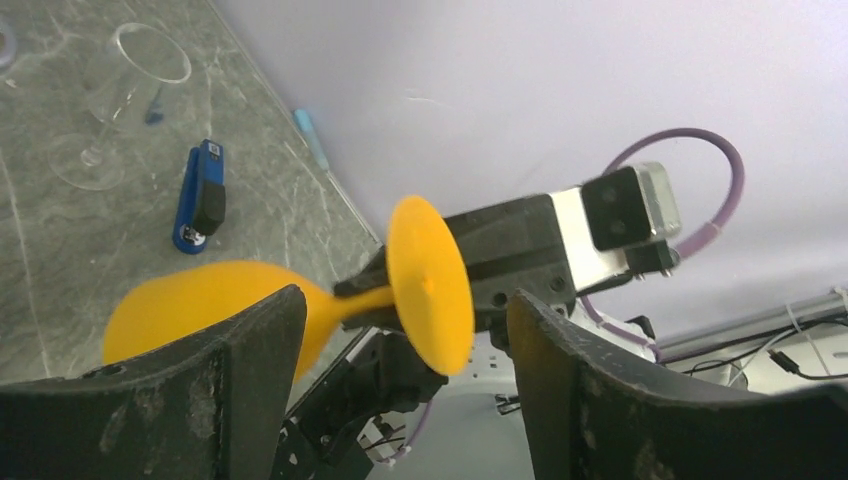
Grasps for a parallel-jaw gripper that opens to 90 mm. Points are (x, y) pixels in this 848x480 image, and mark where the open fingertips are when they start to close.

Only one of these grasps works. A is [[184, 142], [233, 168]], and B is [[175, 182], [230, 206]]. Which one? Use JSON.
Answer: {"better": "B", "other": "off_balance"}

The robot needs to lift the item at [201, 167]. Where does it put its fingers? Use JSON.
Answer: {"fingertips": [[173, 178], [231, 208]]}

